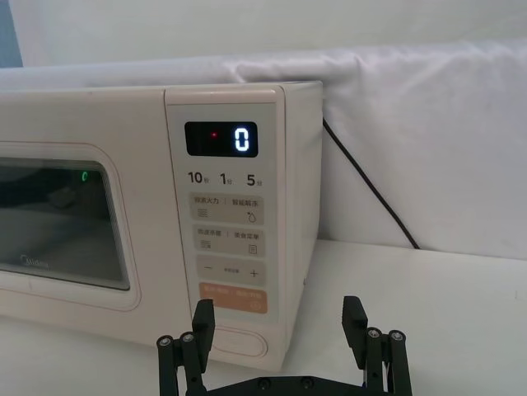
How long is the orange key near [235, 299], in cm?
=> 5.8
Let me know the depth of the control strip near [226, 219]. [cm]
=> 24.3
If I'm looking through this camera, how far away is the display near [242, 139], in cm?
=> 21.9
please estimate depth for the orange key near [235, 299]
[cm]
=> 26.7
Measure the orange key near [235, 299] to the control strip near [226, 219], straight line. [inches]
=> 2.8
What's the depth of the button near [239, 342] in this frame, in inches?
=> 11.2
